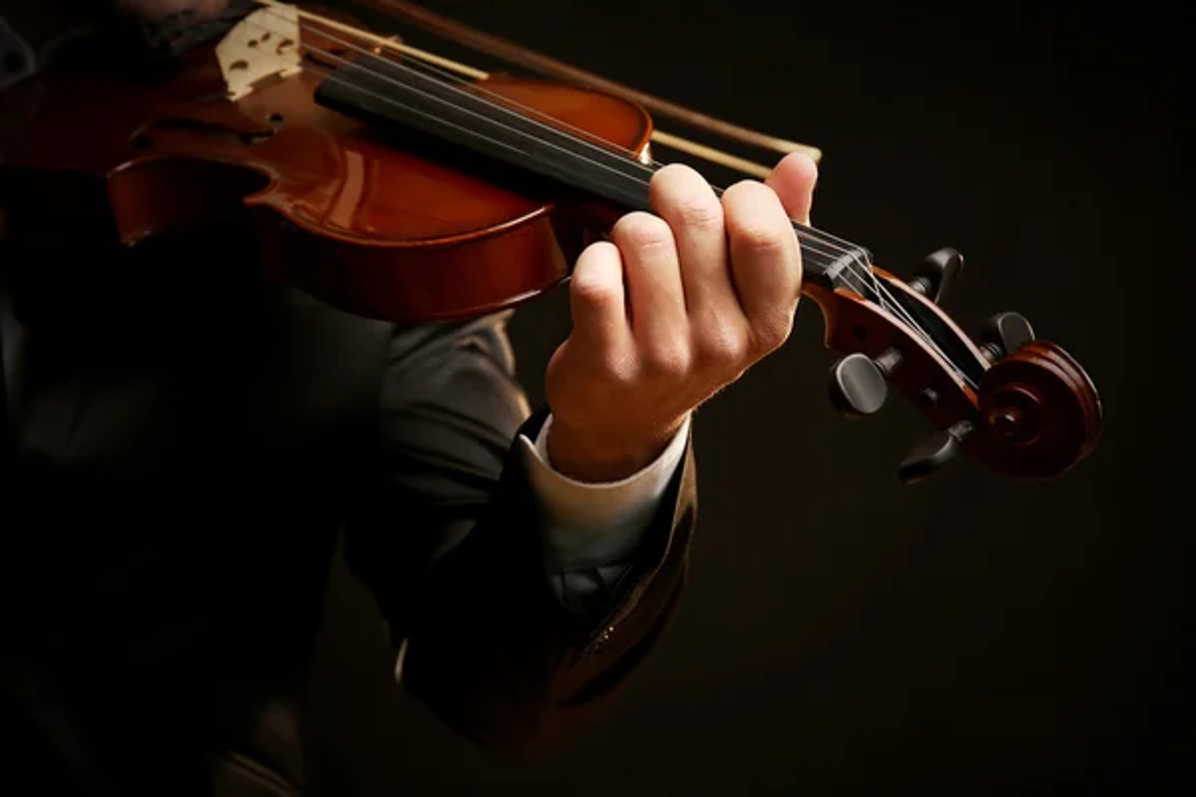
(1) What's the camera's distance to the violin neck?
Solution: 80.3 cm
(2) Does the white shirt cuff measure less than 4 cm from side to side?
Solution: No
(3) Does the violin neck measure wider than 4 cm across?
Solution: No
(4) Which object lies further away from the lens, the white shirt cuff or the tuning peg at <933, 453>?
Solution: The white shirt cuff
